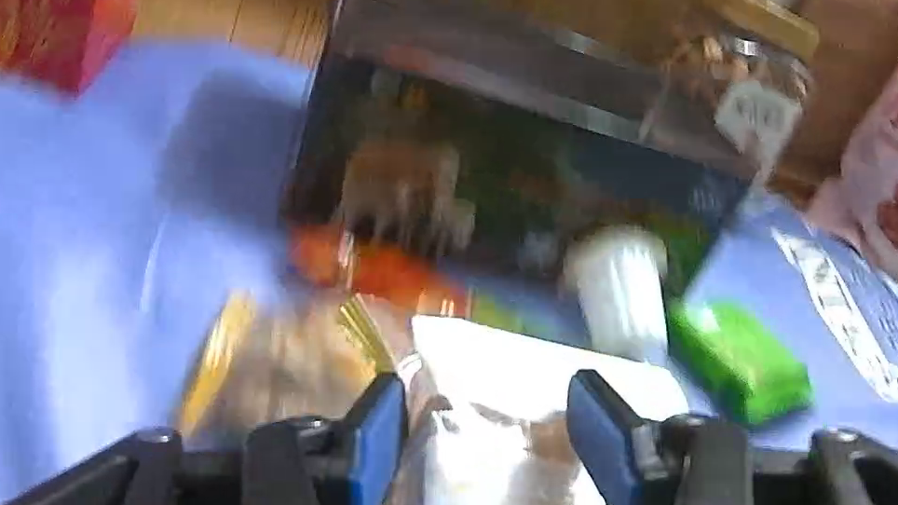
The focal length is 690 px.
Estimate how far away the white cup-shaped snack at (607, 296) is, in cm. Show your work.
Physical span ~ 3.7 cm
Edge pixels: (575, 298), (663, 295)
Span in the image = sqrt((663 - 575)**2 + (298 - 295)**2) = 88 px
Distance from the camera = focal length * physical span / span in the image = 690 * 3.7 / 88 = 29.0 cm
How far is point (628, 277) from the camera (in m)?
0.278
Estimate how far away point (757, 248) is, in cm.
43.2
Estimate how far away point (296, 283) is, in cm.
24.2
